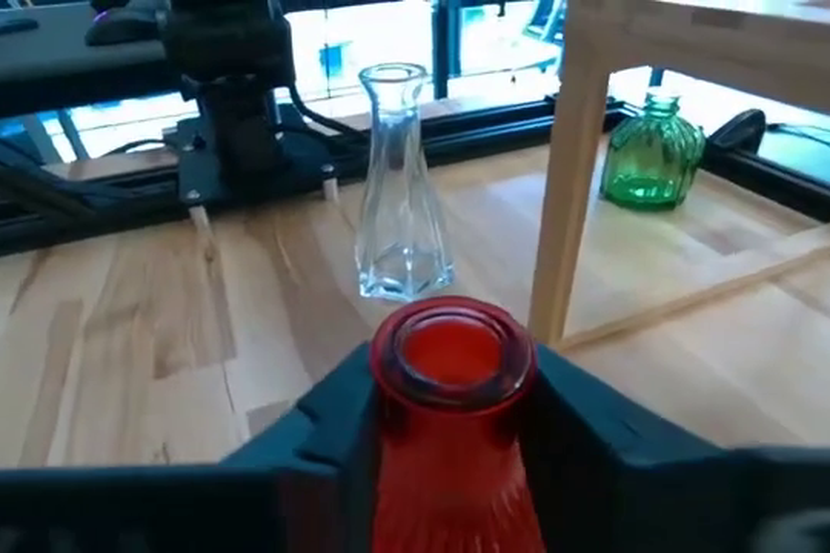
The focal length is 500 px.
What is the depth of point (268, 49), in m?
0.351
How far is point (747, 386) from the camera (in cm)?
23.8
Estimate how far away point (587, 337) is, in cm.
26.8
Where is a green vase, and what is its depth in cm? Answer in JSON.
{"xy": [655, 152], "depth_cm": 37.0}
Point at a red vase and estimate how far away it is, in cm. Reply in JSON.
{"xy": [454, 363], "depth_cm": 9.6}
